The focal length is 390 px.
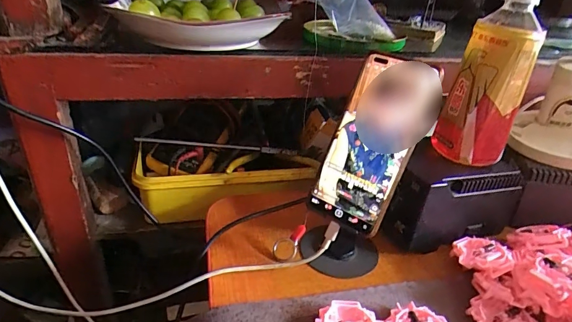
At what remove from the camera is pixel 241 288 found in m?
0.365

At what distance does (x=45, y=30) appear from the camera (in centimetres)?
38.1

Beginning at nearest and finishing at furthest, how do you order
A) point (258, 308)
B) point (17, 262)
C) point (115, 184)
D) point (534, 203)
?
point (258, 308)
point (534, 203)
point (115, 184)
point (17, 262)

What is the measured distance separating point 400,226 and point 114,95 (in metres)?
0.340

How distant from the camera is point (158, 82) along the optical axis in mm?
408

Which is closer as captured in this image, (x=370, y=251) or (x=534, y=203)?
(x=370, y=251)

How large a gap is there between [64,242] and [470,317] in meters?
0.460

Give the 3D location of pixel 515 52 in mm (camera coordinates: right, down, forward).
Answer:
(222, -105, 376)

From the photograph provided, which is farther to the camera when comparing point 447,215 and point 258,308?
point 447,215

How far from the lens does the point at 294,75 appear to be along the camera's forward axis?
467mm

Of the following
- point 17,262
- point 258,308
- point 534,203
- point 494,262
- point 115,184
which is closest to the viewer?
point 258,308

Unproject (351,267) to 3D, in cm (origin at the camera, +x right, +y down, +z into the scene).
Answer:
(6.7, 10.9, 39.8)

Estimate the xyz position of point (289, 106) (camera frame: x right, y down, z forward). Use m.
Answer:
(0.005, -0.078, 0.553)

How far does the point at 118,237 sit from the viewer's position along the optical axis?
528 millimetres

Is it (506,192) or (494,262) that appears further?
(506,192)

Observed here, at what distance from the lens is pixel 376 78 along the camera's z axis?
37.6 centimetres

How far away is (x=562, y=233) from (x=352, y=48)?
0.298 m

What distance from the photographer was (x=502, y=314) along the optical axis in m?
0.337

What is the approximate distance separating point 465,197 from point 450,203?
2.0 centimetres

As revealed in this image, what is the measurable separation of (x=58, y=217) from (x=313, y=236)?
0.305 meters

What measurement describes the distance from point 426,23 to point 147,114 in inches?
17.90

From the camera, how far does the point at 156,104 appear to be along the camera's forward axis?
0.604m

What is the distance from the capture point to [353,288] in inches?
14.50
